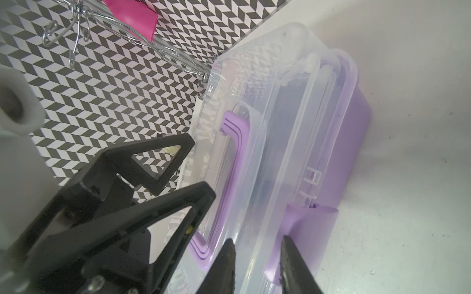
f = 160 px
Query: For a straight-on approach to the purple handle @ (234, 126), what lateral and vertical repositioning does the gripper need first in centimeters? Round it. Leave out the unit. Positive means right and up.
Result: -1, 4
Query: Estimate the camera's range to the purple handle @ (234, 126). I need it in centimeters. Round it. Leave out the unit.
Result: 14
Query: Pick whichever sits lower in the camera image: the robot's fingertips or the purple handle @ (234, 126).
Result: the robot's fingertips
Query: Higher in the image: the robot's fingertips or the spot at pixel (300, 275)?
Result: the robot's fingertips
